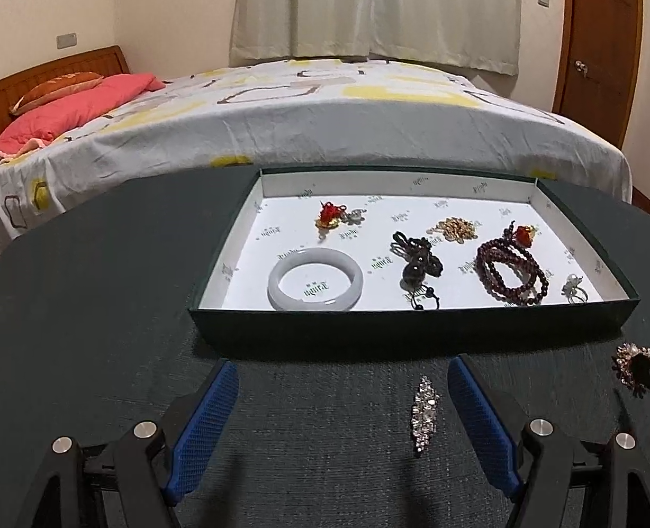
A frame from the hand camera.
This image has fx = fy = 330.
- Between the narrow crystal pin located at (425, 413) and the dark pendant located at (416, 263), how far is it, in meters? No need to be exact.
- About 0.12 meters
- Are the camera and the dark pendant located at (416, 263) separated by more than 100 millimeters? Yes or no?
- Yes
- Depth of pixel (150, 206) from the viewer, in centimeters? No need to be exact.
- About 39 centimeters
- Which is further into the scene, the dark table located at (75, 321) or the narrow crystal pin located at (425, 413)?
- The dark table
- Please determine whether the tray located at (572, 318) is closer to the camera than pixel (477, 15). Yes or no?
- Yes
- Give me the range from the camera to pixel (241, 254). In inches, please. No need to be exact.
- About 11 inches
